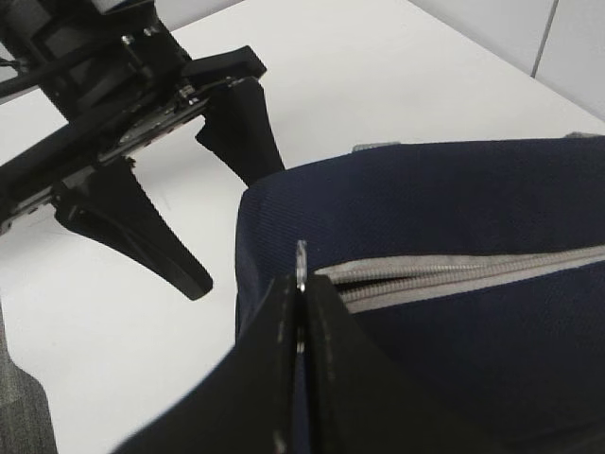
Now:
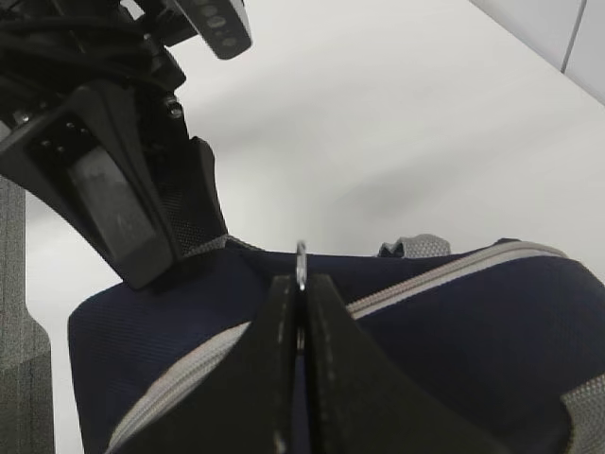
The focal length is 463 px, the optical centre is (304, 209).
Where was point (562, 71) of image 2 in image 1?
[533, 76]
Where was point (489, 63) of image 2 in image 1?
[463, 72]
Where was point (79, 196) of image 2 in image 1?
moved
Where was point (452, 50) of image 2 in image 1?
[426, 62]
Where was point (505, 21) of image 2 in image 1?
[471, 33]
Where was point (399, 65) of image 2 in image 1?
[378, 78]
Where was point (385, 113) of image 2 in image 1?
[373, 124]
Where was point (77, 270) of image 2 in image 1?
[66, 310]
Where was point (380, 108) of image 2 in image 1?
[367, 119]
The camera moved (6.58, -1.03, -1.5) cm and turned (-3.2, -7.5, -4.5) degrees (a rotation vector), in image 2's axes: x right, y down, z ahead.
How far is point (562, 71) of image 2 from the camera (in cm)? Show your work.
Same point in image 1: (533, 76)
Lens distortion: small
Corrected for the turn = (533, 76) rotated by (3.2, 7.5, 4.5) degrees = (631, 58)
Disparity in x = 631 − 562 = 69 px
Pixels from centre = 631 − 304 = 327 px
Depth = (focal length × move right − pixels from centre × move ahead) ÷ disparity = (463 × 6.58 − 327 × (-1.5)) ÷ 69 = (3046.54 − (-490.5)) ÷ 69 = 3537.04 ÷ 69 = 51.3 cm
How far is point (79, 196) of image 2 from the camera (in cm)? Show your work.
Same point in image 1: it moved, so can't triangulate
Depth ≈ 18.4 cm
